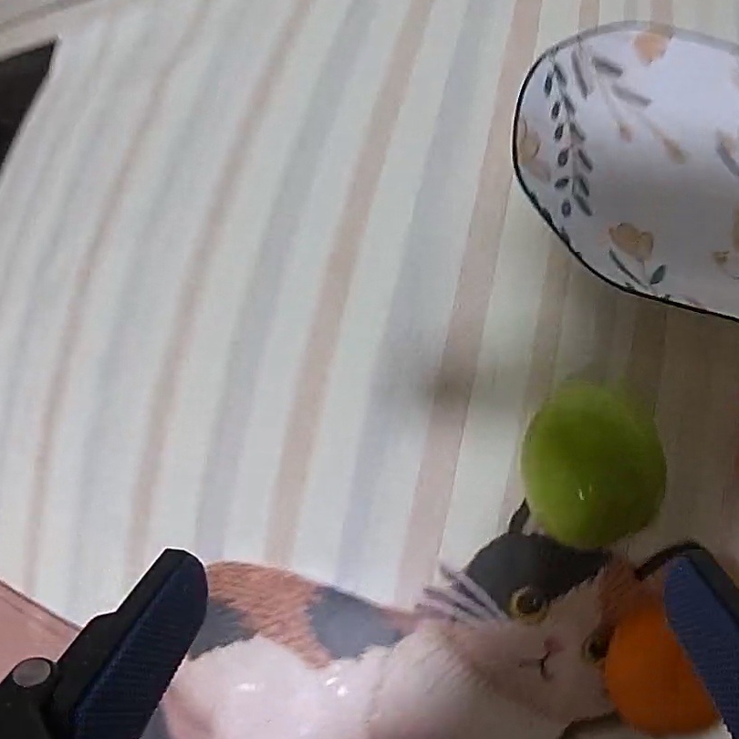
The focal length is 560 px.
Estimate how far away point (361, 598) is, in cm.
23.4
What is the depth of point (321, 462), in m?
0.24
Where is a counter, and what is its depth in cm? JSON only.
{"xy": [265, 245], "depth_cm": 26.4}
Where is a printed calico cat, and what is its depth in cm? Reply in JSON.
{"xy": [430, 674], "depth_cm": 22.5}
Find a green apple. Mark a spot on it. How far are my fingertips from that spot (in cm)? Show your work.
Where the fingertips would meet: at (431, 536), depth ~ 13.1 cm
Green apple: at (594, 464), depth ~ 18.7 cm
Forward = object depth - fingertip depth = 18.7 - 13.1 = 5.6 cm
Right of the fingertips ~ 5.6 cm
Down from the fingertips ~ -0.9 cm
Straight-line distance = sqrt(forward**2 + right**2 + down**2) = sqrt(5.6**2 + 5.6**2 + (-0.9)**2) = 8.0 cm
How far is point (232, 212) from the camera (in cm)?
27.0
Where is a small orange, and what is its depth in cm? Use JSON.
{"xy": [658, 674], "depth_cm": 17.3}
